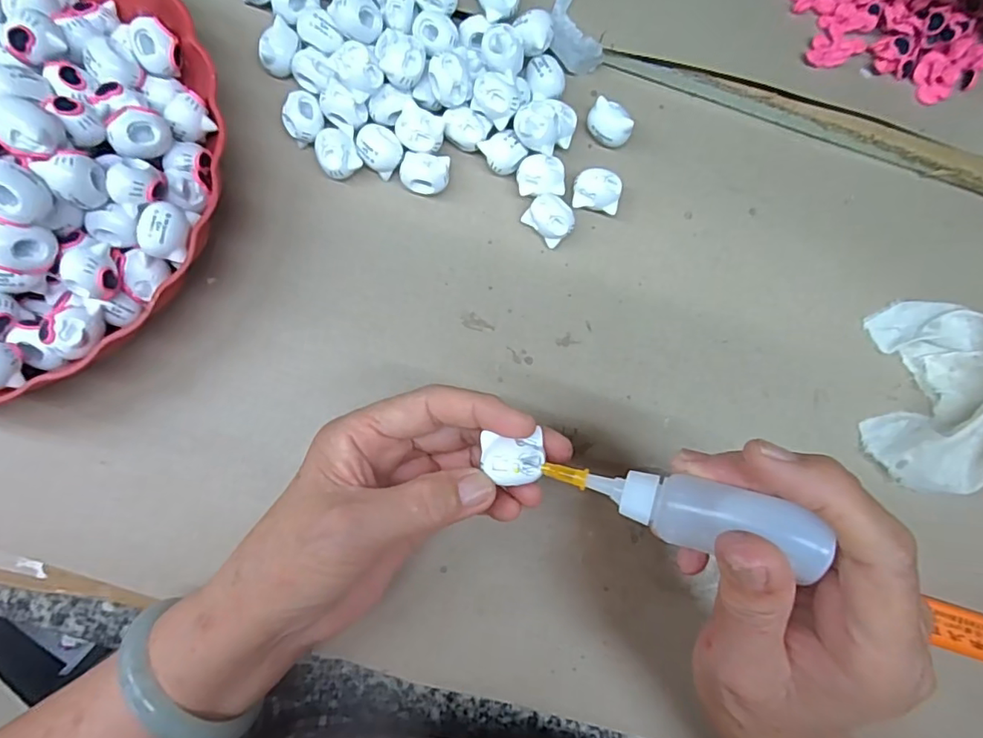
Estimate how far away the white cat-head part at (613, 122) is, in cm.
30.8
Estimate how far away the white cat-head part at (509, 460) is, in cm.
21.3
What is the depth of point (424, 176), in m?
0.29
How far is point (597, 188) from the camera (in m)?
0.29
